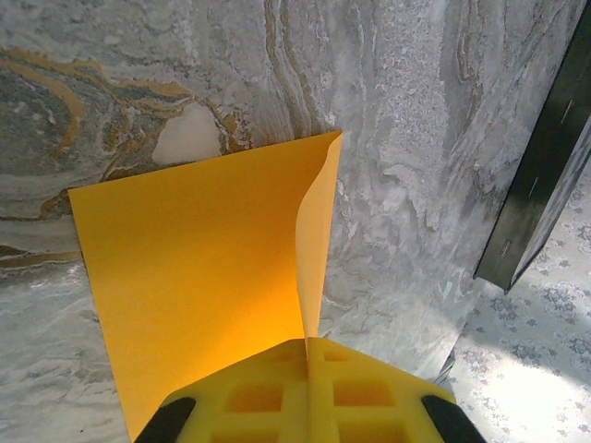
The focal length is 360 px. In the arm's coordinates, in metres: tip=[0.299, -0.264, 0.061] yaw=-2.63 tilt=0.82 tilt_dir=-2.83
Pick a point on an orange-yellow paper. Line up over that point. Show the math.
Orange-yellow paper: pixel (198, 258)
Going straight down, the gripper lands at: (208, 279)
Error right in the picture ~ -0.001 m
Error up in the picture ~ 0.010 m
Picture right, in the arm's axes = (cos(yaw), sin(yaw)) = (cos(-2.63), sin(-2.63)) = (-0.872, -0.490)
Picture up, in the arm's axes = (-sin(yaw), cos(yaw)) = (0.490, -0.872)
Move = error right * picture right + error up * picture up = -0.001 * (-0.872, -0.490) + 0.010 * (0.490, -0.872) = (0.006, -0.008) m
Target = tip + move = (0.299, -0.264) + (0.006, -0.008) = (0.305, -0.272) m
Distance to move = sqrt(0.006**2 + (-0.008)**2) = 0.010 m
Lined up to begin with (within 0.02 m)? 0.010 < 0.02, so yes
